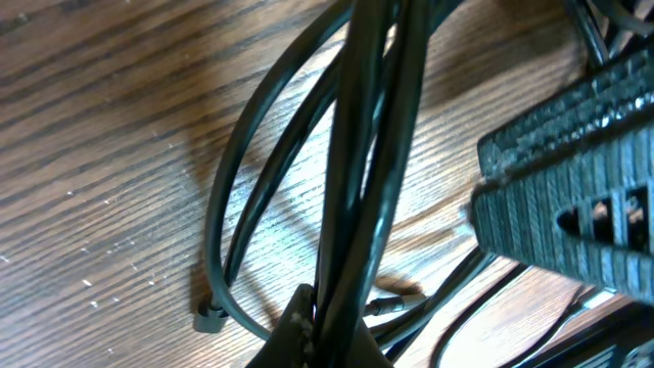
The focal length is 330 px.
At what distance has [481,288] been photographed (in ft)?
0.66

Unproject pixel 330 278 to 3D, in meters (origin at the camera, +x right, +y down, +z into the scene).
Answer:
(0.000, 0.020, 0.069)

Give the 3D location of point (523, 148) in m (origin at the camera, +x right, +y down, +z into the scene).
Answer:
(0.059, -0.011, 0.100)

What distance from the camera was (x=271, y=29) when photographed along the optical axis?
0.09 meters

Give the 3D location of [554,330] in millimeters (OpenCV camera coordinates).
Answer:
(185, 119, 268)

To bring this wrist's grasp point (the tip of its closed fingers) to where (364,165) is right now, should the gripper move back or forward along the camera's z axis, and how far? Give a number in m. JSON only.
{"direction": "back", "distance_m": 0.031}

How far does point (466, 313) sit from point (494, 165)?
0.14 metres

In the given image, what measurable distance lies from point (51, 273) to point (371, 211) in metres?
0.11

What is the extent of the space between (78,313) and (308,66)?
118 millimetres

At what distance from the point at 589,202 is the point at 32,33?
12.3cm

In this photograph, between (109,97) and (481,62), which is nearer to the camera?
(109,97)

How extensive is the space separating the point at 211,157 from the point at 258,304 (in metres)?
0.07

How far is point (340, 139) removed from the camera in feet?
0.20

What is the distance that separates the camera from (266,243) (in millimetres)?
128

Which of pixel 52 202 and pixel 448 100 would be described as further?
pixel 448 100

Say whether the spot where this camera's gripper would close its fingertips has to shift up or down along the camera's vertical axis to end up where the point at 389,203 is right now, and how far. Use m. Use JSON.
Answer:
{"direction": "up", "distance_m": 0.030}

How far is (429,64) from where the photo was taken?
0.11 m

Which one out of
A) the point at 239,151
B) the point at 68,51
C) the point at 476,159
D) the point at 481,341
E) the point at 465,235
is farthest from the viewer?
the point at 481,341

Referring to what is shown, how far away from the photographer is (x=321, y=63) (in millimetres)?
99

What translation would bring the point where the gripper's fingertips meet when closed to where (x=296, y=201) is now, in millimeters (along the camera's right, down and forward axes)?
(-11, -27, 27)

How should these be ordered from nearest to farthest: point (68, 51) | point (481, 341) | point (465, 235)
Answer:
point (68, 51), point (465, 235), point (481, 341)

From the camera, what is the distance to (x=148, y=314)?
12.8 cm

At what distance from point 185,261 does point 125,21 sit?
0.259 feet

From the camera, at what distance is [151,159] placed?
9.7cm

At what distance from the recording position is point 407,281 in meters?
0.17

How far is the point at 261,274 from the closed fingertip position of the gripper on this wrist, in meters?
0.05

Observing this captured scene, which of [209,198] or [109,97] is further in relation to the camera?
[209,198]
